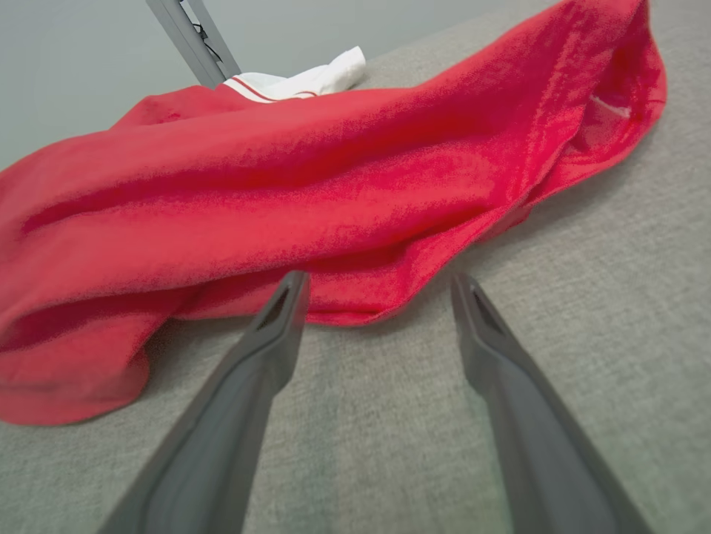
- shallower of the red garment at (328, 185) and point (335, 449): Point (335, 449)
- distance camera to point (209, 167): 131 millimeters
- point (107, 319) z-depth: 122 millimeters
